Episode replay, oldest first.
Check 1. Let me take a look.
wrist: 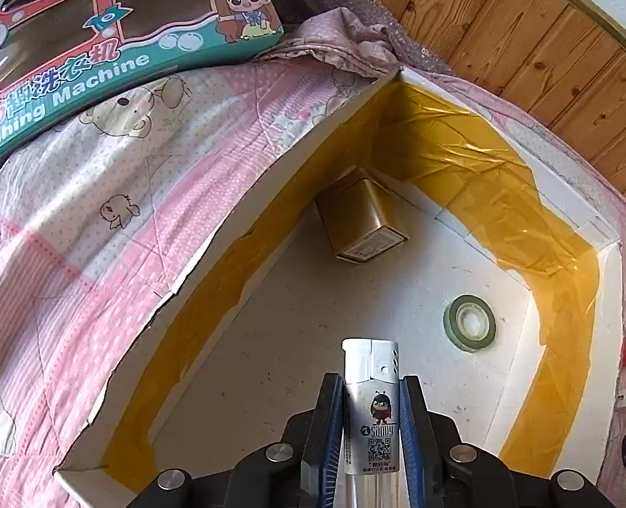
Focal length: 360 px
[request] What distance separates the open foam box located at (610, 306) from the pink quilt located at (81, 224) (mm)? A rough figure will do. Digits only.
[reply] 404
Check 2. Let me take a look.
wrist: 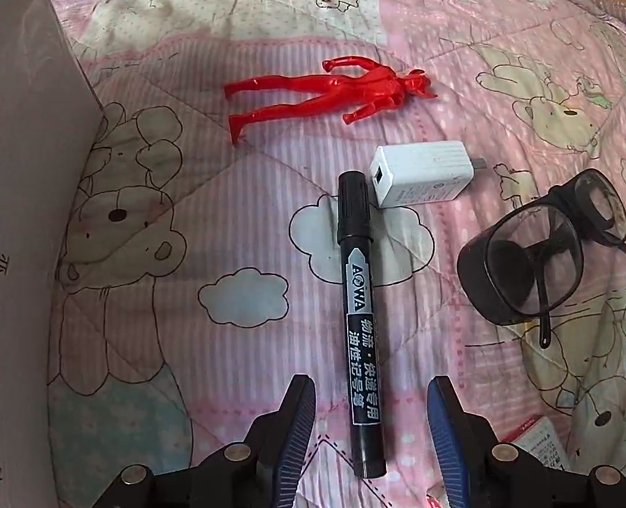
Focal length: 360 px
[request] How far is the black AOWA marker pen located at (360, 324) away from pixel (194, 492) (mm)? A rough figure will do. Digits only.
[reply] 95
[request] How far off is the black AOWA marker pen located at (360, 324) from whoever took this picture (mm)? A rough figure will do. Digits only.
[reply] 141
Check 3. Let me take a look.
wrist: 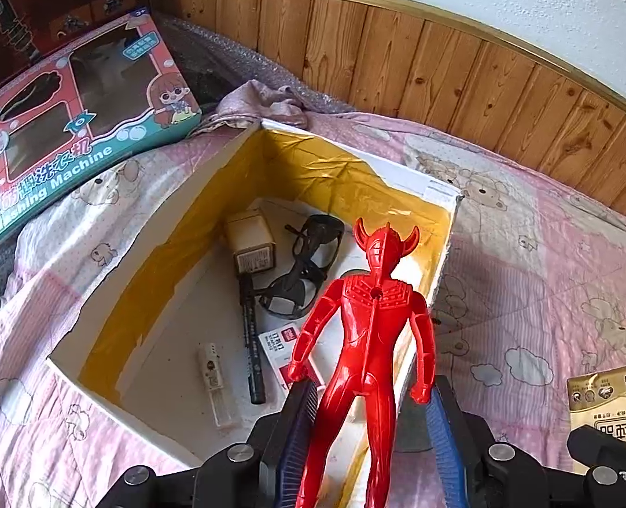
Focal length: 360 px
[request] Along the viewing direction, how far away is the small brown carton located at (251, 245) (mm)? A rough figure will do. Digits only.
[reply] 352
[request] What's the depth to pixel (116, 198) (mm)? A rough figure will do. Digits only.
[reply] 404
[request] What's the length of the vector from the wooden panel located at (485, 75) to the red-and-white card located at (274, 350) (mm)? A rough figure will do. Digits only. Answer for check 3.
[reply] 512
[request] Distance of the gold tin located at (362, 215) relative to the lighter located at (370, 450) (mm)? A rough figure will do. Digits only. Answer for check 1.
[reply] 167
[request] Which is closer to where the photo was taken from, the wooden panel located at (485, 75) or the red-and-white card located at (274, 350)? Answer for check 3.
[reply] red-and-white card
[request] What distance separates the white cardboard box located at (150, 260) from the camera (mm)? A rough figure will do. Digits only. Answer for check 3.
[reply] 287
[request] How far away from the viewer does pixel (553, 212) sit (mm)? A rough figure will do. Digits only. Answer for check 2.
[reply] 172
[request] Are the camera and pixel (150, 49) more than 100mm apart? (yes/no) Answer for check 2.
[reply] yes
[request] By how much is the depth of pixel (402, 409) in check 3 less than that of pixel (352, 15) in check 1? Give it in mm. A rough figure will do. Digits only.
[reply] 98
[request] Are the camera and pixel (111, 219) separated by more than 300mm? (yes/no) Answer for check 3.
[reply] yes
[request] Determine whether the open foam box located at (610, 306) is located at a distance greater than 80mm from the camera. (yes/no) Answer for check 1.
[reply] yes
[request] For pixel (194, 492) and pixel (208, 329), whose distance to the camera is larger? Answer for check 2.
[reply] pixel (208, 329)
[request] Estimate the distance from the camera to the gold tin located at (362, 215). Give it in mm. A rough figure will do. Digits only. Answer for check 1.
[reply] 244
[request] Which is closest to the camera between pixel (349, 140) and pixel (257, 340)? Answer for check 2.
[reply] pixel (257, 340)
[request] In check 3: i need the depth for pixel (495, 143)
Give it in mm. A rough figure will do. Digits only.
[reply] 554
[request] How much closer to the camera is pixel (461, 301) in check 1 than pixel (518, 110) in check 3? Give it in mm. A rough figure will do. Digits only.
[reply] 213
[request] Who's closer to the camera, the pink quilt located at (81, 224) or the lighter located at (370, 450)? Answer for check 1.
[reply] lighter
